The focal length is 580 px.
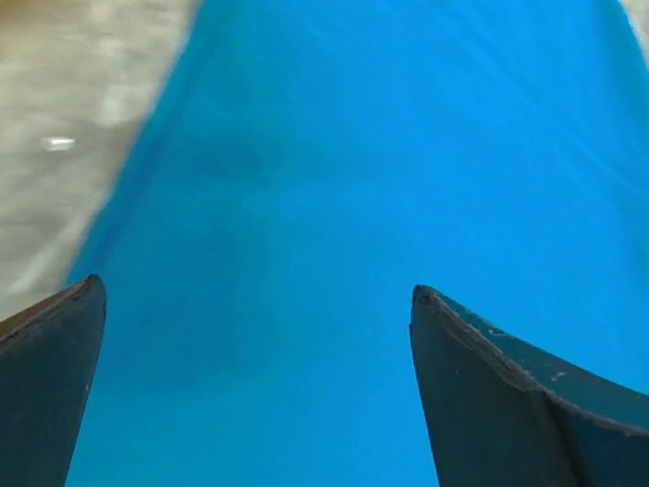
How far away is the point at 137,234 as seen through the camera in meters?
0.27

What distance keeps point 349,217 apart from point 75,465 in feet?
0.63

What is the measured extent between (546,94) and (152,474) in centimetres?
35.0

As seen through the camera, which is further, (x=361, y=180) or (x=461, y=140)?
(x=461, y=140)

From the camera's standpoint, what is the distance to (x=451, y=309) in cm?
12.5

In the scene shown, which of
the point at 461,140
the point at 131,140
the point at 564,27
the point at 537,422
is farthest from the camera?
the point at 564,27

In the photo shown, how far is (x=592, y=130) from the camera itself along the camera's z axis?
44.6 cm

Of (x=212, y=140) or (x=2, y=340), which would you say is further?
(x=212, y=140)

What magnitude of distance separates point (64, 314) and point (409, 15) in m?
0.28

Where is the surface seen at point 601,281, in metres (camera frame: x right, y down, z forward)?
(0.224, 0.031, 0.485)

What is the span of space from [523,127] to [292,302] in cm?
20.8

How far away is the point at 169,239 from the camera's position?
0.28 metres

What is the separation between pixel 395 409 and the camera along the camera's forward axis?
0.38 m

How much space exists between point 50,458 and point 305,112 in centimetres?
22.7

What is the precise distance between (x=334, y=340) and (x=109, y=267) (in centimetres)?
13.9

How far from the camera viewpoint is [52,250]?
246mm

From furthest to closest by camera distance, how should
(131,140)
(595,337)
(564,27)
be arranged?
(595,337) → (564,27) → (131,140)

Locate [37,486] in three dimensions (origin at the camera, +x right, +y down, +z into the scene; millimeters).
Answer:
(-55, 47, 107)

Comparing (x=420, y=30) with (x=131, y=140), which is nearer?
(x=131, y=140)

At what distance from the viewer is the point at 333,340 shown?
339 millimetres

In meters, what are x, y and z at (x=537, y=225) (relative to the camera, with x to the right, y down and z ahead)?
(0.154, -0.013, 0.429)

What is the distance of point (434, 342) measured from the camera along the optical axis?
0.13m

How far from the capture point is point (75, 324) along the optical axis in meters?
0.12
